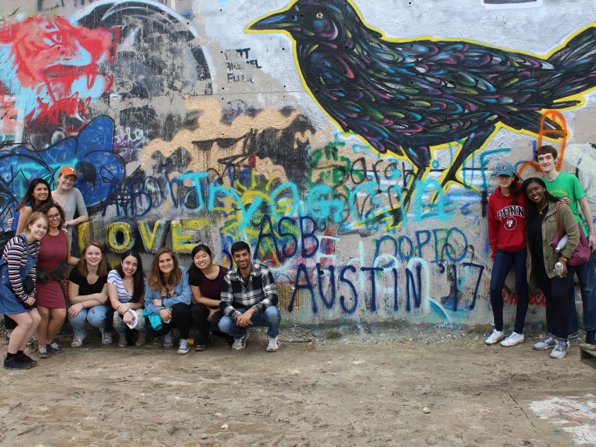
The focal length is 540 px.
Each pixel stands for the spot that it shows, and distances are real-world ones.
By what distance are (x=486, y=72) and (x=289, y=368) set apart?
356 cm

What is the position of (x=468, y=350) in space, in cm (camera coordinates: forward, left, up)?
(536, -169, -125)

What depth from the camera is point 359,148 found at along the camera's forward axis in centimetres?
572

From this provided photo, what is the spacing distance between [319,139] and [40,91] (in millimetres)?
3192

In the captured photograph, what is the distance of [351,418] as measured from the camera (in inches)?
150

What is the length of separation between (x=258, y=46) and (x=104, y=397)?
378 centimetres

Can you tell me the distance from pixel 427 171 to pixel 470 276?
3.89 ft

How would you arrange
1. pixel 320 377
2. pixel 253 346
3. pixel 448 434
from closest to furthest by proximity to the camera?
pixel 448 434
pixel 320 377
pixel 253 346

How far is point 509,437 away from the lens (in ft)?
11.2

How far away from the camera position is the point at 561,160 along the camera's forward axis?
18.1ft

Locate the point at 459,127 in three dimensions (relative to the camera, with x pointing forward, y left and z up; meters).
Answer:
(5.61, -1.67, 1.00)

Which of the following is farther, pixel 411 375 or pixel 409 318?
pixel 409 318

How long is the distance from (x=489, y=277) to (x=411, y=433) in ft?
8.49

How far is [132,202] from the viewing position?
6.05m

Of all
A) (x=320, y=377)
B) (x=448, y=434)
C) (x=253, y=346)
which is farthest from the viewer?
(x=253, y=346)

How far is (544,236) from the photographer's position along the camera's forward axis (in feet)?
16.7

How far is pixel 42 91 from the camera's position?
6153 mm

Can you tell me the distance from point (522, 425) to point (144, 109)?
474 cm

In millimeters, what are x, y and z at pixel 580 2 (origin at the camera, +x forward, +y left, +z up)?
(5478, -2858, 2236)

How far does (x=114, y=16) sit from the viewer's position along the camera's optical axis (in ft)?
19.8

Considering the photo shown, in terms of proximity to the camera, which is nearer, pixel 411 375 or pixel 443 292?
pixel 411 375

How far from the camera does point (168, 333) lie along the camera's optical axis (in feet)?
18.7
